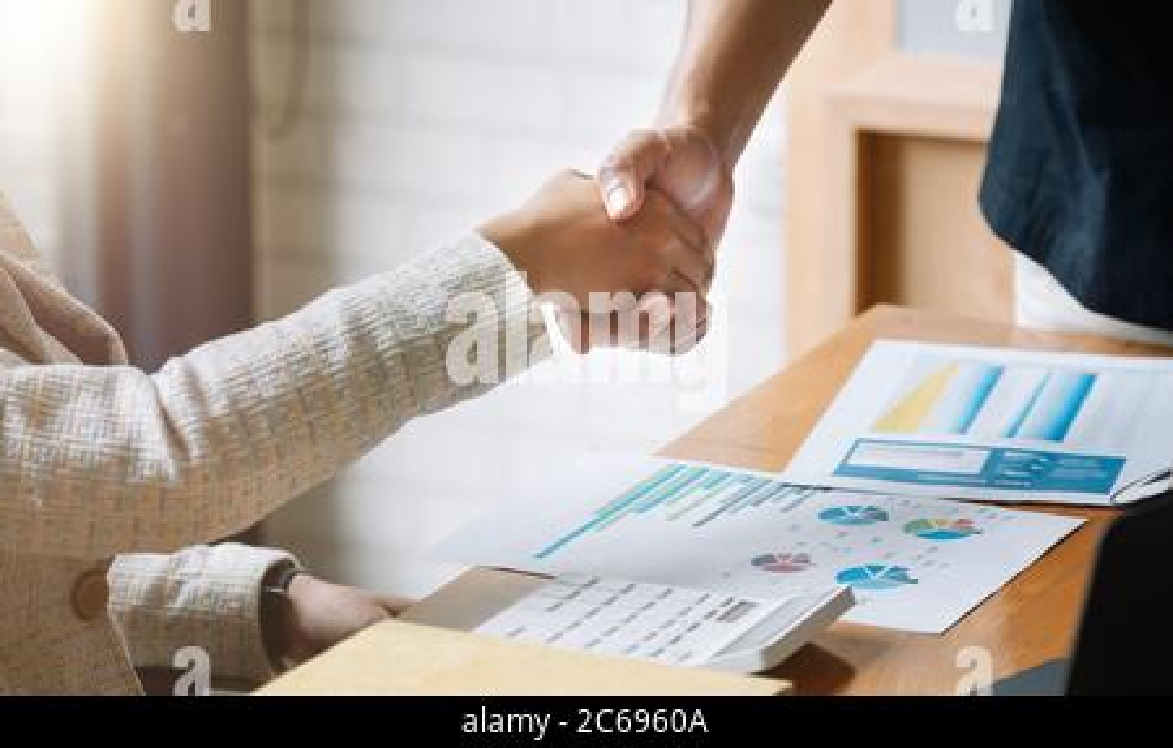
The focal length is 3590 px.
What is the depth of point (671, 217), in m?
2.028
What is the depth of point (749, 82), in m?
2.080
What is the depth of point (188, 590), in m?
1.899
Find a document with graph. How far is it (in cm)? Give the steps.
Position in the image: (759, 540)
Opposite edges: (441, 546), (1067, 535)
Span in pixels = sqrt((1067 - 441)**2 + (546 - 535)**2) = 626 px
Real span ~ 31.0 cm
Depth = focal length * real span / span in pixels = 3590 * 31.0 / 626 = 177.8 cm
